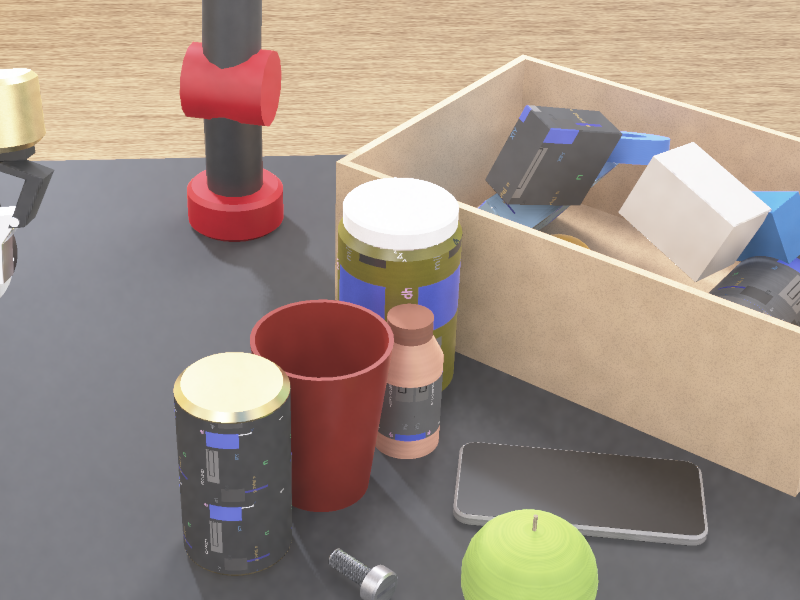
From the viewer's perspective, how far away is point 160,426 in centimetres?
96.8

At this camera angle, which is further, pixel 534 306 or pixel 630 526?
pixel 534 306

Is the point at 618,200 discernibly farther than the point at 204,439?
Yes

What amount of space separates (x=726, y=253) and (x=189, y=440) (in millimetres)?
415

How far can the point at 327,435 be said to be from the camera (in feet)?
2.812

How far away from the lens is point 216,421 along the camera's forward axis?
2.568 feet

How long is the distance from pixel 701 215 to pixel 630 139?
12.8cm

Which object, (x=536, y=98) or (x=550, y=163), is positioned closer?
(x=550, y=163)

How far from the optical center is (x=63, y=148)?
2653mm

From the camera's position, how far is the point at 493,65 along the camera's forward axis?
3.042 meters

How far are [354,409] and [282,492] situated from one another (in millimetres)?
66

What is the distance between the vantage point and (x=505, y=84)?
3.945 feet

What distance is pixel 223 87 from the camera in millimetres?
1112

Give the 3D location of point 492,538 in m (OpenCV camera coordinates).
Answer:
(0.051, 0.132, 0.788)

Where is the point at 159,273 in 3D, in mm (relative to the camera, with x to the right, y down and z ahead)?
(-191, -21, 1133)

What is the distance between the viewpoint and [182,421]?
79.8 cm

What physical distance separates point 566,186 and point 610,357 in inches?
6.15
